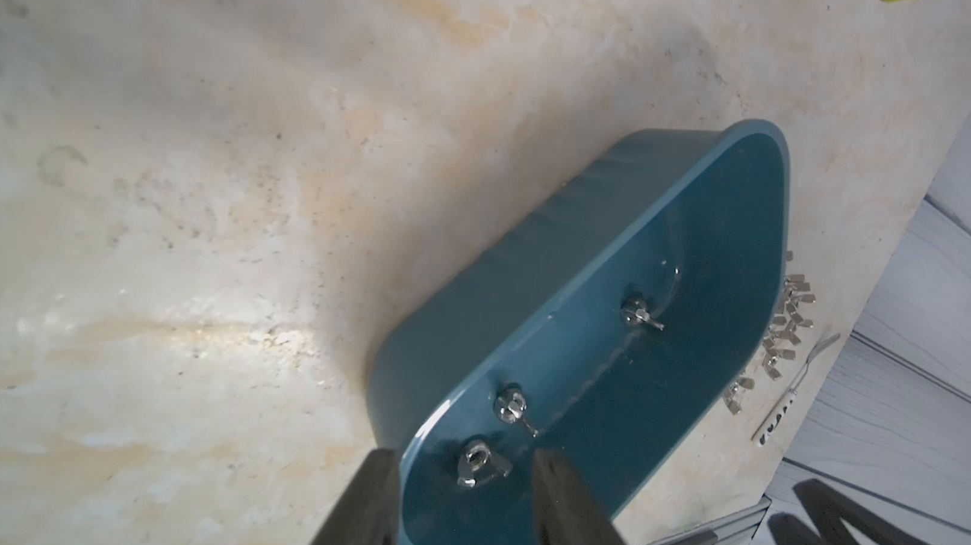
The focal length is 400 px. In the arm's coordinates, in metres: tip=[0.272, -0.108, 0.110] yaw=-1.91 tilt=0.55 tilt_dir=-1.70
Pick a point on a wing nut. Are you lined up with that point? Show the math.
Wing nut: pixel (480, 465)
Going straight down, the gripper lands at: (335, 282)
Offset right in the picture ≈ 0.070 m
Offset up in the picture ≈ -0.129 m
Picture right, in the arm's axes = (cos(yaw), sin(yaw)) = (cos(-1.91), sin(-1.91)) = (-0.333, -0.943)
Picture up, in the arm's axes = (-sin(yaw), cos(yaw)) = (0.943, -0.333)
Move = offset right * picture right + offset up * picture up = 0.070 * (-0.333, -0.943) + (-0.129) * (0.943, -0.333) = (-0.145, -0.023) m
Goal = tip + move = (0.272, -0.108) + (-0.145, -0.023) = (0.127, -0.131) m
Length of the move = sqrt((-0.145)^2 + (-0.023)^2) = 0.147 m
Lined up (within 0.02 m)? 0.147 >= 0.02, so no
